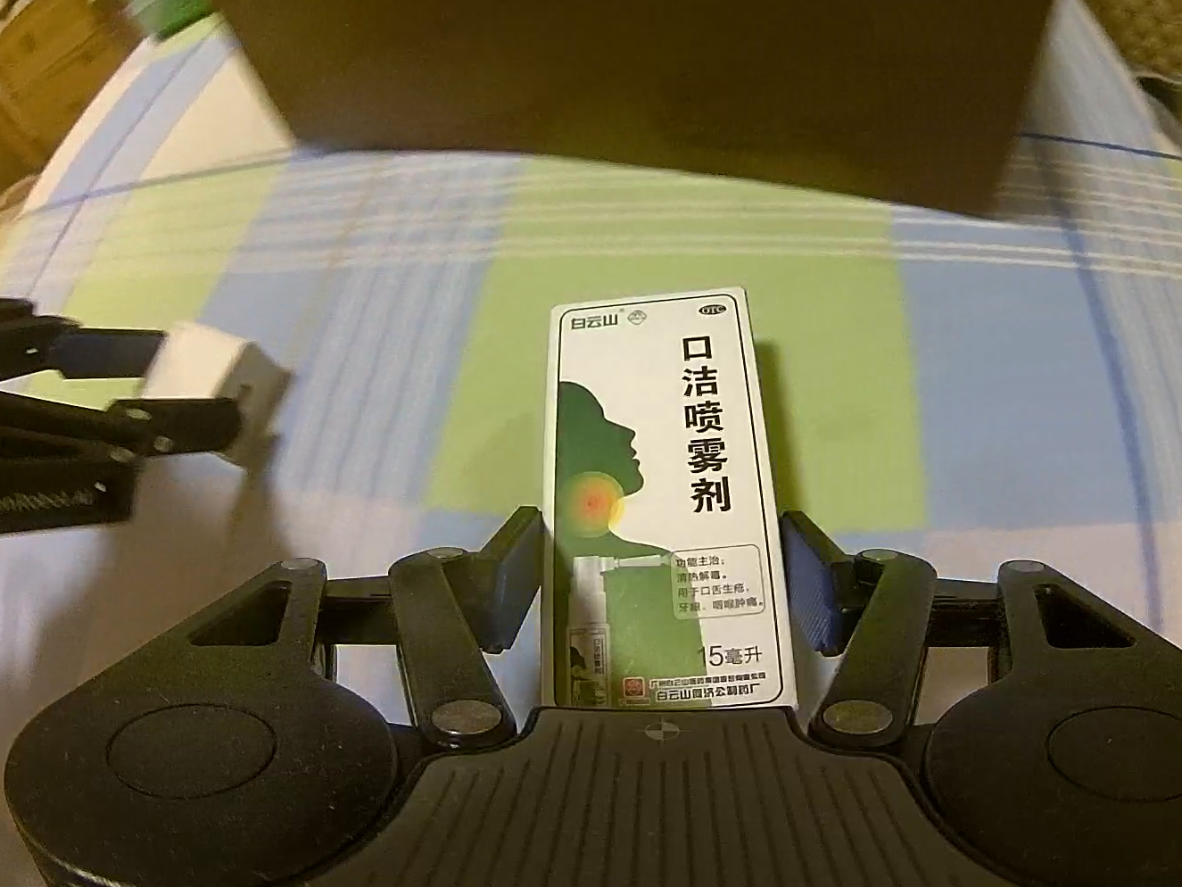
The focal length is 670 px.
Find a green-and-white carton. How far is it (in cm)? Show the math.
Position in the image: (665, 587)
Edge pixels: (545, 503), (773, 496)
Apparent span = sqrt((773 - 545)^2 + (503 - 496)^2) = 228 px
Physical span ≈ 4.6 cm
Distance from the camera = focal length * physical span / apparent span = 670 * 4.6 / 228 = 13.5 cm
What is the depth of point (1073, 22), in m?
0.296
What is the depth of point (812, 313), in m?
0.216
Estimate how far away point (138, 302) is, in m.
0.267
